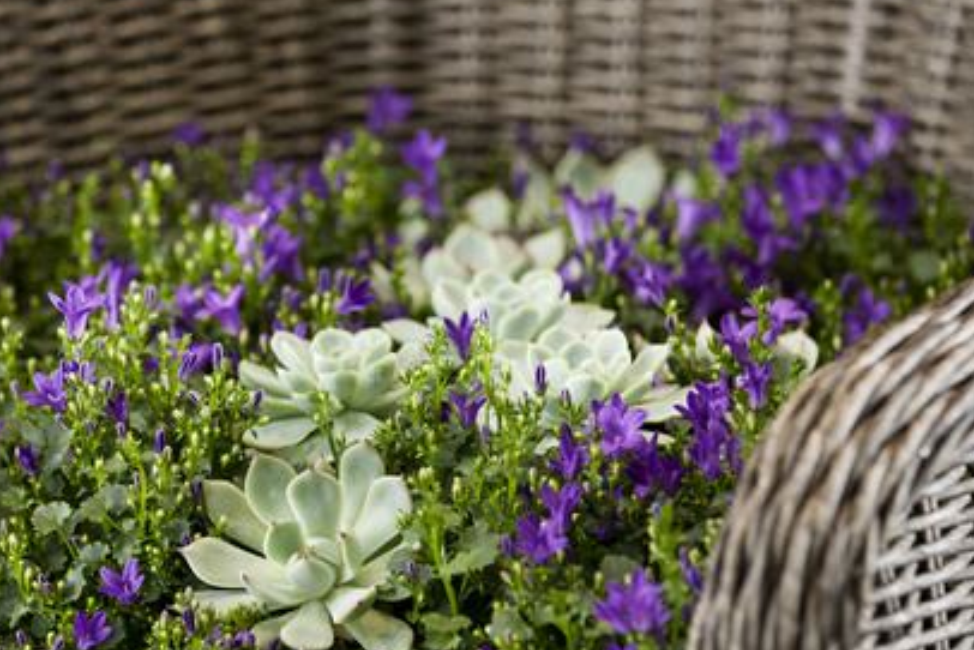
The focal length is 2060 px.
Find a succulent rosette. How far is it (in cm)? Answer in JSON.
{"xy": [308, 550], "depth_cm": 106.1}
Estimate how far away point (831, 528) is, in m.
0.900
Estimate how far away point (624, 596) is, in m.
0.962
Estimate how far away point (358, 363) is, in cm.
113.8
